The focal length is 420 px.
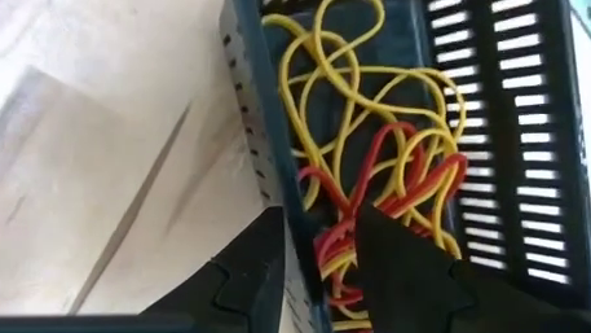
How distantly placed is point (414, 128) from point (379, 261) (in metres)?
0.089

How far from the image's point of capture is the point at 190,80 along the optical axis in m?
0.137

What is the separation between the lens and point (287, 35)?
138 mm

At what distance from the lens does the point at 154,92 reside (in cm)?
13.2

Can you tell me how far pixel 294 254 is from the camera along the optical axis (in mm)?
103

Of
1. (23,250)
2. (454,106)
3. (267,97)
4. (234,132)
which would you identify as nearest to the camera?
(267,97)

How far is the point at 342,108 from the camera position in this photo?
6.08 inches

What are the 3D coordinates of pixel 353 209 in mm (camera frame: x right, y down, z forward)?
(21, 15, 151)

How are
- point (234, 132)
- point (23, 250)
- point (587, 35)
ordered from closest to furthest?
point (23, 250)
point (234, 132)
point (587, 35)

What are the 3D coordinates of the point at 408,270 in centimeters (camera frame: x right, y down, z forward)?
(2.0, 1.8, 7.4)

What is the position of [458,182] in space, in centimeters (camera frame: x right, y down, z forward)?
(6.8, 0.6, 17.6)

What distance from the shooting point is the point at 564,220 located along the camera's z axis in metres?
0.159

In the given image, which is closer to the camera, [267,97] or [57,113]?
[267,97]

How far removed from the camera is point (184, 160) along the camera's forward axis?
0.138 m

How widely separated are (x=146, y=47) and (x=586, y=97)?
23.6 centimetres

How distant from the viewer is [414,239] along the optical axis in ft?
0.282

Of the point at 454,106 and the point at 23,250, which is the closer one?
the point at 23,250

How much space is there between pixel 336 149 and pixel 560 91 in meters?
0.081

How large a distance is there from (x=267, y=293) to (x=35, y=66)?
9.6 cm

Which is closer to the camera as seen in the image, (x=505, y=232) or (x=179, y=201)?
(x=179, y=201)

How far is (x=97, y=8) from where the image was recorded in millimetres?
122

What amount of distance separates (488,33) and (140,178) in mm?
134

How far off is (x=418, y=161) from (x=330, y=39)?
0.195 feet
